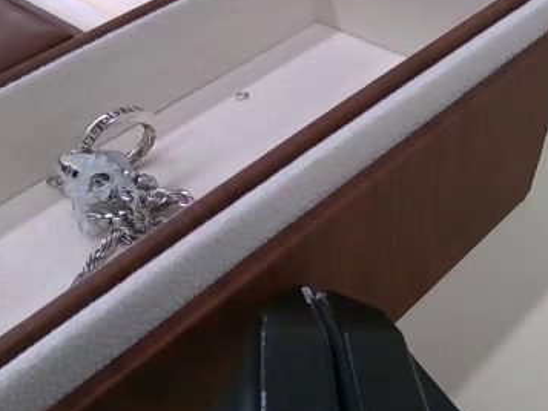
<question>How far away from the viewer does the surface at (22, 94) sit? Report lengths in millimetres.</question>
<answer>Depth: 124 millimetres.</answer>
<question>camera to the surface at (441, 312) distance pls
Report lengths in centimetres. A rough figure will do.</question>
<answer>About 14 centimetres from the camera.</answer>
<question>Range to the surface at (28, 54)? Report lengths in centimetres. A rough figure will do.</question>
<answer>I'd say 13 centimetres.</answer>
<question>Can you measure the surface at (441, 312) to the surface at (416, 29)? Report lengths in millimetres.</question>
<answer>It comes to 68 millimetres.</answer>
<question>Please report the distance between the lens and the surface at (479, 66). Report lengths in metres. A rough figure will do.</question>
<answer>Its depth is about 0.11 metres.</answer>
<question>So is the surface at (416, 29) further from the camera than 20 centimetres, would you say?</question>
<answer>No</answer>
